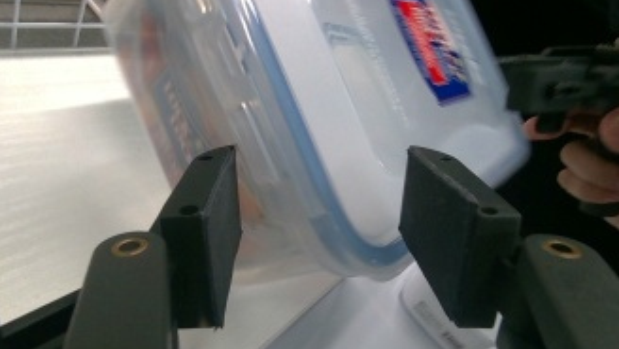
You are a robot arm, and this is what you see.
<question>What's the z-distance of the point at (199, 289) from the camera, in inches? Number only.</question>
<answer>3.1</answer>
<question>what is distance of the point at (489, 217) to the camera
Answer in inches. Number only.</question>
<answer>3.0</answer>
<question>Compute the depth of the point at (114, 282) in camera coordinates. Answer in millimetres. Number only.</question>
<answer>63</answer>
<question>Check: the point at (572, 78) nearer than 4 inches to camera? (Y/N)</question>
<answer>N</answer>
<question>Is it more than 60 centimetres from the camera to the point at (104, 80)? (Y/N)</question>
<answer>N</answer>
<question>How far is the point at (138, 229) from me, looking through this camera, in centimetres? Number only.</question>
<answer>35.7</answer>
